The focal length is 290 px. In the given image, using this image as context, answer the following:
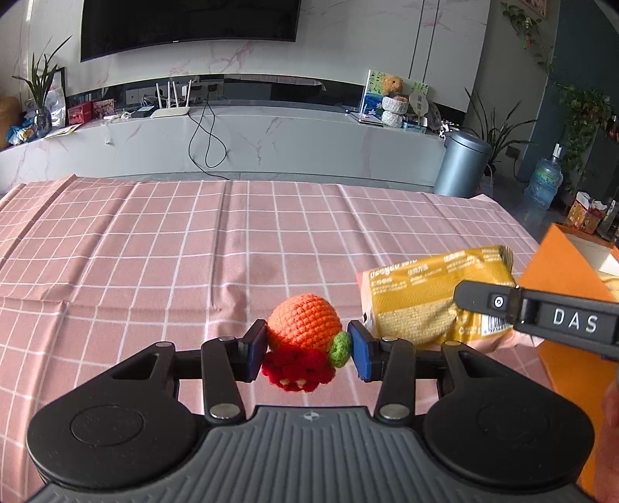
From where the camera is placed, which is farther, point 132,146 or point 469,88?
point 469,88

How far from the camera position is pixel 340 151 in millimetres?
1391

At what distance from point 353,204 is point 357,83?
4.332ft

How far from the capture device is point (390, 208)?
1.441ft

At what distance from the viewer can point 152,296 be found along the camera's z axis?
24.7 centimetres

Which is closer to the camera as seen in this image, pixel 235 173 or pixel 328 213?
pixel 328 213

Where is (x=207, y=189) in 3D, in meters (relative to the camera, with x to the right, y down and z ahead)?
(-0.159, -0.107, 0.416)

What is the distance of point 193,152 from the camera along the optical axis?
4.153 ft

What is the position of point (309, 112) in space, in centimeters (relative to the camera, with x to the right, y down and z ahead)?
(-0.7, -75.7, 136.3)

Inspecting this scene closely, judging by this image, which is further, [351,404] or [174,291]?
[174,291]

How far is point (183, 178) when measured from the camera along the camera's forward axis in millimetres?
1293

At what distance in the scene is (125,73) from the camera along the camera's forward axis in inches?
43.37

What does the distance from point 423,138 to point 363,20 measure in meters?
0.746

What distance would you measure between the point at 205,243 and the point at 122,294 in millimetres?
113

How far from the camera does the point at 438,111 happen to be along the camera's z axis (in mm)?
1512

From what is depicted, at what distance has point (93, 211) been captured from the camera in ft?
1.109

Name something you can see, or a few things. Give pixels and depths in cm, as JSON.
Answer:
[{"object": "pink checked tablecloth", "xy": [154, 252], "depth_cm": 29.4}, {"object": "crocheted toy", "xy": [303, 337], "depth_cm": 12.1}]

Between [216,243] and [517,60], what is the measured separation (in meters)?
2.282
